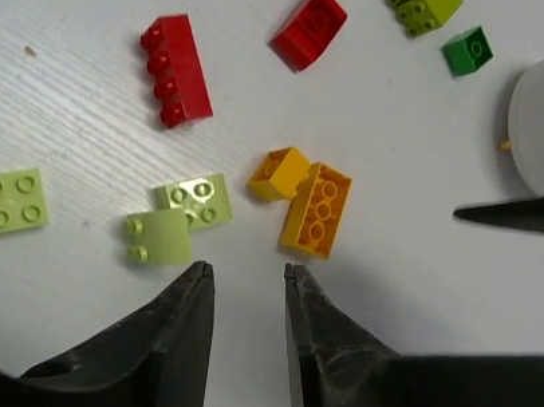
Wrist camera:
- Which lies at a shorter distance from the camera: pixel 527,309 or pixel 131,198?
A: pixel 131,198
B: pixel 527,309
- A
- Distance of pixel 247,101 from the lens?
A: 1.67 metres
B: 0.79 metres
C: 0.38 metres
- C
- Order pixel 123,222 and pixel 515,272 by distance to the camera: which is closest?
A: pixel 515,272
B: pixel 123,222
- B
- Which is at a greater distance from the camera, pixel 180,304 or pixel 31,299?
A: pixel 31,299
B: pixel 180,304
- A
- How far are pixel 515,272 and pixel 31,299 from each other?
A: 0.44 metres
B: 1.96 metres
C: 4.12 metres
D: 0.93 metres
- A
- I need the actual distance from pixel 247,101 to pixel 180,304, not the on-screen one.
A: 0.41 metres
B: 0.20 metres
C: 0.14 metres
D: 0.28 metres
- D
